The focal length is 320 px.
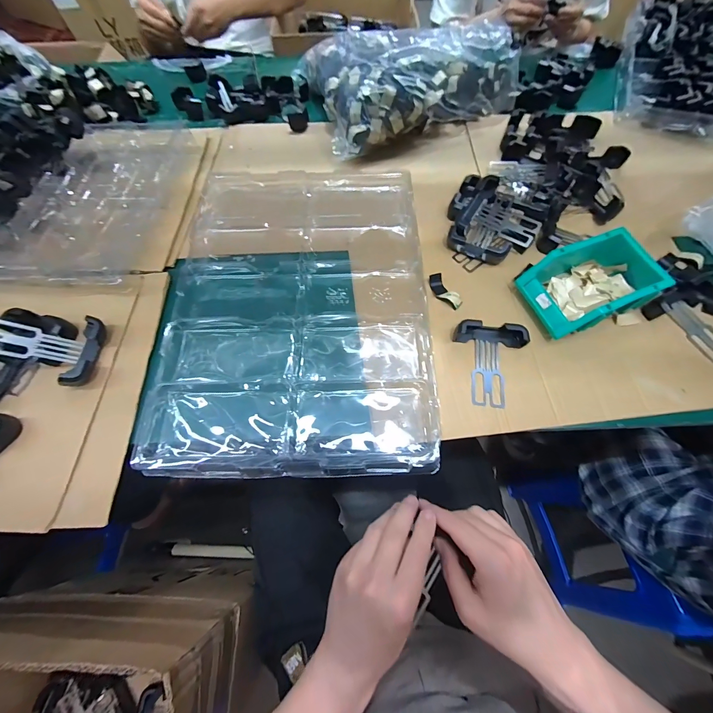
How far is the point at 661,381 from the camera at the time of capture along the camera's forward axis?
0.438m

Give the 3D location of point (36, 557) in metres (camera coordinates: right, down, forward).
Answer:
(-0.655, 0.412, 0.647)

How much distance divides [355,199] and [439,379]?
0.451m

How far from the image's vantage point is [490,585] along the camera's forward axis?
0.269 m

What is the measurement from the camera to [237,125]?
0.670 meters

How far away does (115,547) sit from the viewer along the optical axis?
857 millimetres

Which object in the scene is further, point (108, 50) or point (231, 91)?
point (108, 50)

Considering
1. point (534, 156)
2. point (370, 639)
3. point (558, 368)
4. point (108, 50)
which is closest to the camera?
point (370, 639)

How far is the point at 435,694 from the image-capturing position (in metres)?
0.327

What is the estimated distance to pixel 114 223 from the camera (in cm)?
50.5

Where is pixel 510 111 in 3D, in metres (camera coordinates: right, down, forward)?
(0.324, -0.516, 0.665)

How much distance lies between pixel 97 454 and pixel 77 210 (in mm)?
454

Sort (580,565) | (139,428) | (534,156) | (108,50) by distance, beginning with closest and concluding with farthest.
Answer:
1. (139,428)
2. (534,156)
3. (580,565)
4. (108,50)

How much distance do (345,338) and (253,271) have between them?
0.189 m

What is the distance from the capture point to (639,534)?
552 millimetres

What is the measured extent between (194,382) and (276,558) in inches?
12.07

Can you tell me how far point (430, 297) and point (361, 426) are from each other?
22.8 centimetres

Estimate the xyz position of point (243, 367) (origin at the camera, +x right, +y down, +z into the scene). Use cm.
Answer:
(-16.2, 1.6, 45.2)

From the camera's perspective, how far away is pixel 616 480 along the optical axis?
1.986 ft

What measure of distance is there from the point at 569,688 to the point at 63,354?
65.1cm

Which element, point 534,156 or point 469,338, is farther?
point 534,156

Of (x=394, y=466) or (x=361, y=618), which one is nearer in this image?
(x=361, y=618)

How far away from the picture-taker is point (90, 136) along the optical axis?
24.02 inches
